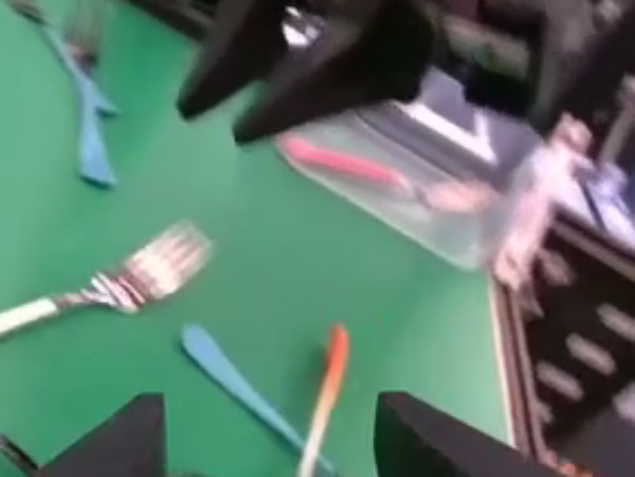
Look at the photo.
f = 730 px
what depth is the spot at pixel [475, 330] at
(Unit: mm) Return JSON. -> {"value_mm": 503}
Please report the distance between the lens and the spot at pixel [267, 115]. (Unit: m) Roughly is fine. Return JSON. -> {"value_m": 0.27}
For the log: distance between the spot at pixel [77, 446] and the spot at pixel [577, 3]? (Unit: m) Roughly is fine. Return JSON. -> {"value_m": 0.25}
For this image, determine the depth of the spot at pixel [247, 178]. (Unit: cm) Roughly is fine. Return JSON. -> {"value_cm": 50}
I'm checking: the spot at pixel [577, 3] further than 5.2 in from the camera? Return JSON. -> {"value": true}
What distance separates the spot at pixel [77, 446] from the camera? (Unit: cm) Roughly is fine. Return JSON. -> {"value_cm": 8}
